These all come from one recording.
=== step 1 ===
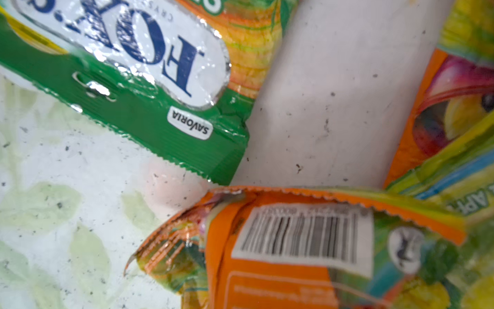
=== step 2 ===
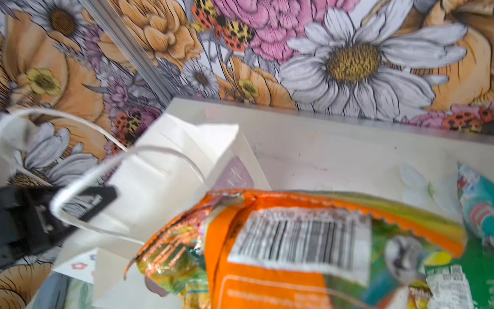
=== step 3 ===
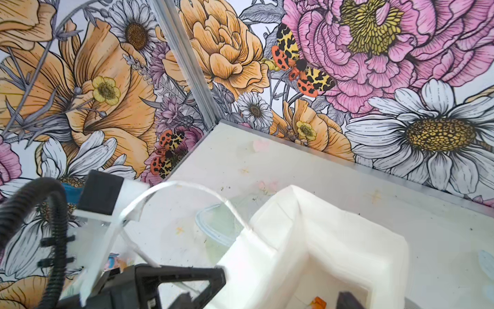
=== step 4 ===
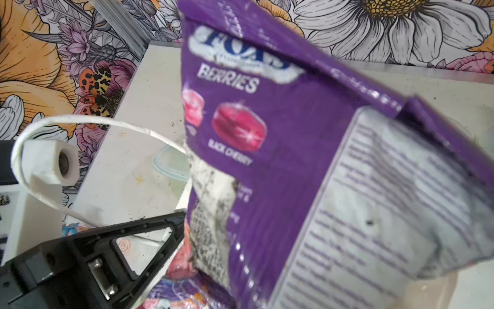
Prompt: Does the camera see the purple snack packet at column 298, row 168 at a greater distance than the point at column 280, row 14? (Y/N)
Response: N

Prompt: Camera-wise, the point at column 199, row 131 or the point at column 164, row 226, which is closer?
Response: point at column 199, row 131

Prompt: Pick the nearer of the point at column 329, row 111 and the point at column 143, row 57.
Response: point at column 329, row 111

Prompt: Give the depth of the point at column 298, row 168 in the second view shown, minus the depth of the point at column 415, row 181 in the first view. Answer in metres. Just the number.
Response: 0.424

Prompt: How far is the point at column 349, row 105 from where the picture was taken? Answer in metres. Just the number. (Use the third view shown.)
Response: 0.486

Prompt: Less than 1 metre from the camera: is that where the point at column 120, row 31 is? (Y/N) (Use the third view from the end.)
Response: Y

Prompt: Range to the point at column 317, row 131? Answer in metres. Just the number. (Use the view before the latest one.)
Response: 0.600

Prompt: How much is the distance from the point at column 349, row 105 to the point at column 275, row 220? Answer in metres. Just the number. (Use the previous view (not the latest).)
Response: 0.340

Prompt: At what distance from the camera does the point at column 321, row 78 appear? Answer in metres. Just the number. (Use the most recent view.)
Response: 0.066

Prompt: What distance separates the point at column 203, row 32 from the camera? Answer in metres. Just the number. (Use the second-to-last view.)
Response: 0.624

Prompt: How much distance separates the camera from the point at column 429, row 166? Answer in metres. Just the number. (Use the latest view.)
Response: 0.052

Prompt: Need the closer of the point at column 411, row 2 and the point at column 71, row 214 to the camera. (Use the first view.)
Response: point at column 411, row 2

